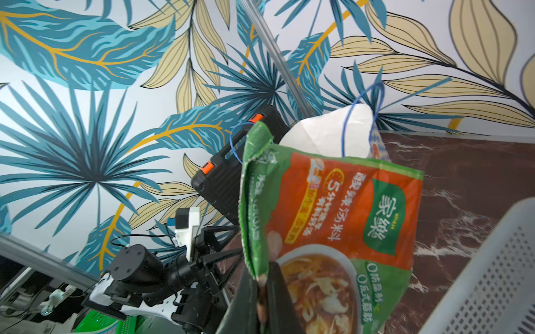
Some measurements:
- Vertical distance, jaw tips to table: 16in
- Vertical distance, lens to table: 19in
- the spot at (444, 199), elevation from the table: 0in
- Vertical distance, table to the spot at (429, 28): 10in
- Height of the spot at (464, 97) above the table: 4in
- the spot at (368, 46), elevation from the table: 10in
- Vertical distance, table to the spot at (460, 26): 10in
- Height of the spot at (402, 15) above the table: 12in
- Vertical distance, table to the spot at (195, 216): 12in
